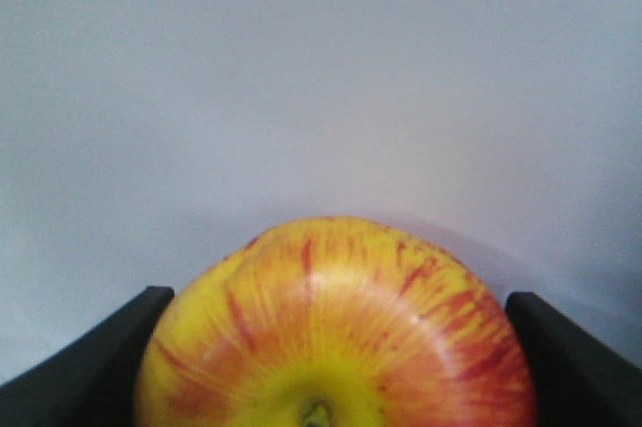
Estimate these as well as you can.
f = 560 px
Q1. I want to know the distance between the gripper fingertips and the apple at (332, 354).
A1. 3.1 cm

